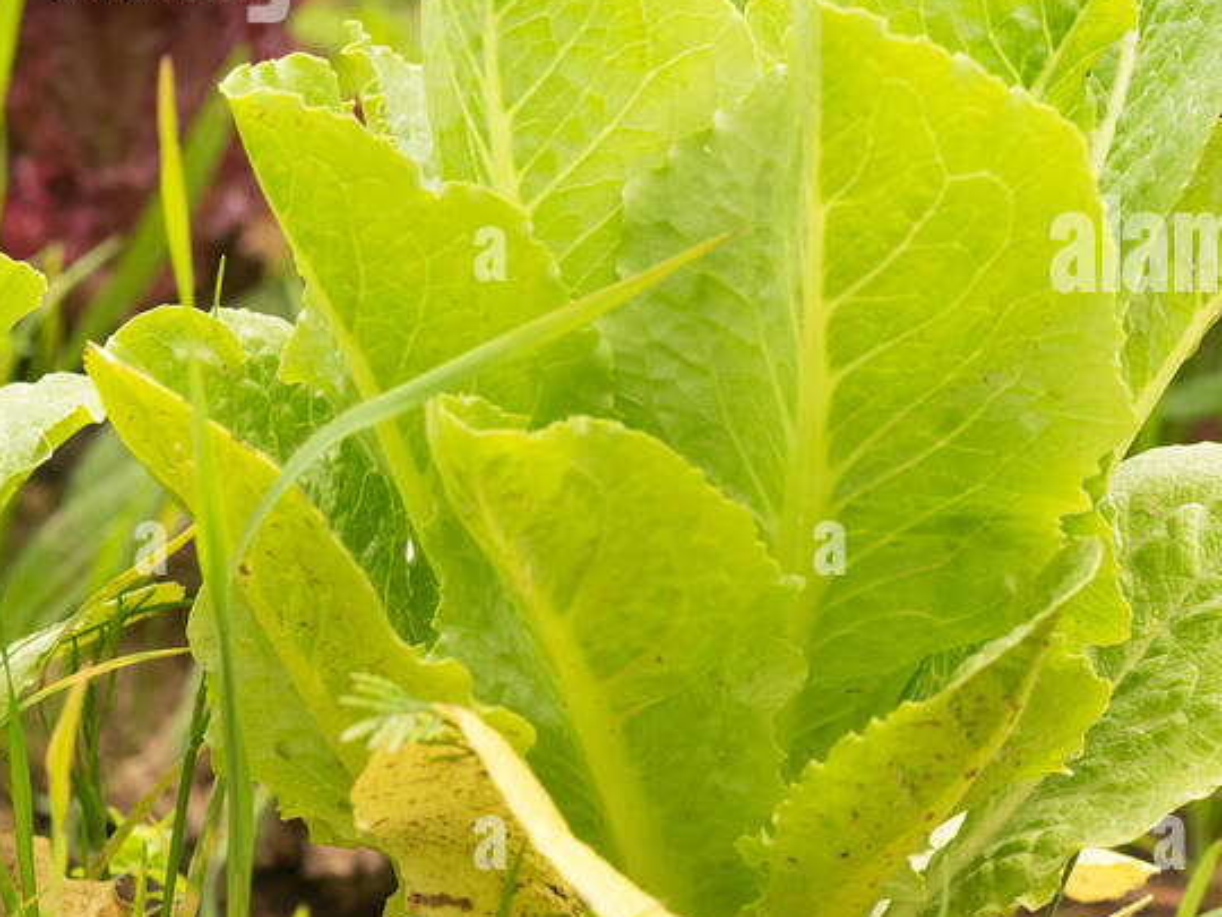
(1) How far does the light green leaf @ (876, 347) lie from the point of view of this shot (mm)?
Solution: About 619 millimetres
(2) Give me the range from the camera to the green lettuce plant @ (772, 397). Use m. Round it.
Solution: About 0.63 metres
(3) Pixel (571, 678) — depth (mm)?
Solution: About 619 millimetres
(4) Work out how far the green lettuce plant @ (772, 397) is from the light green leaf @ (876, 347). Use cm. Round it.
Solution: About 2 centimetres
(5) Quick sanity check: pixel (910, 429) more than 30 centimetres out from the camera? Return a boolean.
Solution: True
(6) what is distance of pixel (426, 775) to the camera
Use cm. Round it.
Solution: About 61 centimetres
